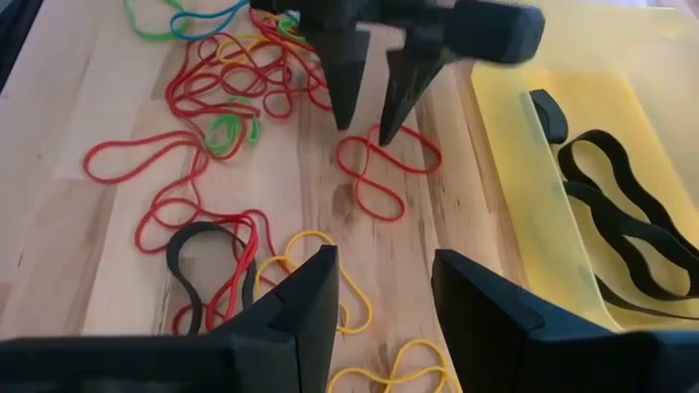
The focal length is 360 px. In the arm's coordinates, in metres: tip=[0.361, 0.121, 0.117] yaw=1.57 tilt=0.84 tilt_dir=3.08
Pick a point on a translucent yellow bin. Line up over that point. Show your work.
Translucent yellow bin: at (615, 63)
Spot straight below the gripper: (359, 319)
Error right in the image ≈ 0.251 m
Error up in the image ≈ 0.242 m
Image right, in the arm's axes = (cos(yaw), sin(yaw)) = (cos(1.57), sin(1.57)) = (0.001, 1.000)
Image up, in the arm's axes = (-sin(yaw), cos(yaw)) = (-1.000, 0.001)
Move = error right · image right + error up · image up = 0.251 · (0.001, 1.000) + 0.242 · (-1.000, 0.001) = (-0.242, 0.251) m
Target = tip + move = (0.361, 0.121) + (-0.242, 0.251) = (0.119, 0.372) m
Distance to move = √((-0.242)² + 0.251²) = 0.349 m
Lined up to begin with (within 0.02 m)? 0.349 ≥ 0.02, so no
